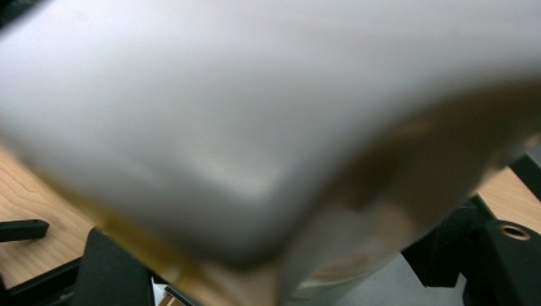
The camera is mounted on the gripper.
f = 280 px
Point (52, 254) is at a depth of 281 millimetres.
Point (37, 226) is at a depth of 279 millimetres.
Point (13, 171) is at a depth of 344 millimetres.
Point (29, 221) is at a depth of 277 millimetres.
